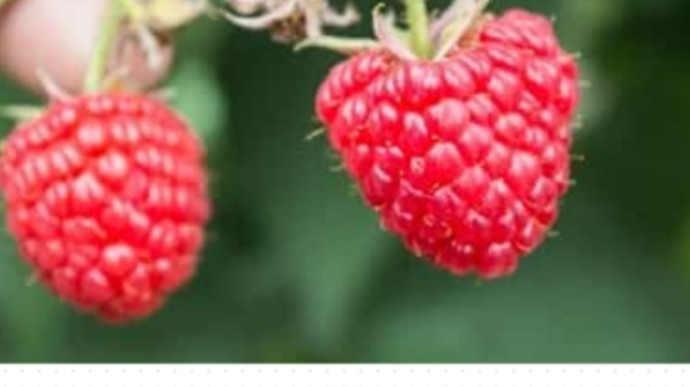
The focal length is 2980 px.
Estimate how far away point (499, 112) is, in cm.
24.9
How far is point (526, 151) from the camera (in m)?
0.250
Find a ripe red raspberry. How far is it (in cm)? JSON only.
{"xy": [461, 142], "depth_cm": 24.8}
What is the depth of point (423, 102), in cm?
24.9
